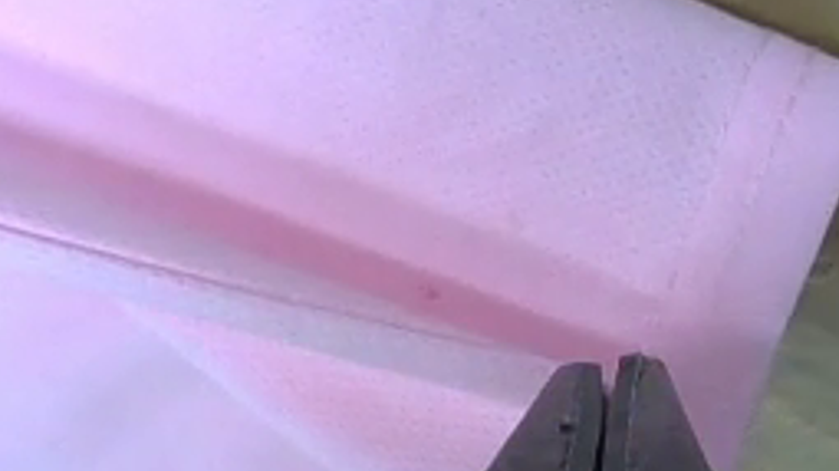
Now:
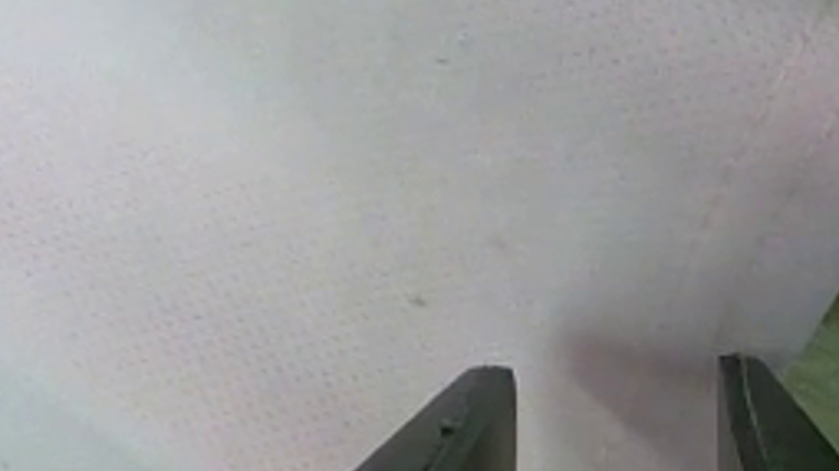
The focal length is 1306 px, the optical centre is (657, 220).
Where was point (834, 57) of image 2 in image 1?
[720, 183]
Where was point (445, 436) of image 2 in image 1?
on the gripper
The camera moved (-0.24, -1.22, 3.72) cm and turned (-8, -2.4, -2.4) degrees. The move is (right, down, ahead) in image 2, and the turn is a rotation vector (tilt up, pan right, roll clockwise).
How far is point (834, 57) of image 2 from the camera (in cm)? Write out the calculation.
Match in image 1: (720, 183)
Lens distortion: small
Corrected for the turn = (720, 183) rotated by (8, 2.4, 2.4) degrees = (782, 2)
Disparity in y = 2 - 57 = -55 px
Pixels from centre = 2 - 220 = -218 px
Depth = (focal length · move down - pixels from centre · move ahead) / disparity = (1306 · (-1.22) - (-218) · 3.72) / (-55) = (-1593.32 - (-810.96)) / (-55) = -782.36 / (-55) = 14.2 cm
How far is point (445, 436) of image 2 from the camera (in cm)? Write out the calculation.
Match in image 1: it moves with the camera, so can't triangulate
Depth by eye ≈ 11.7 cm
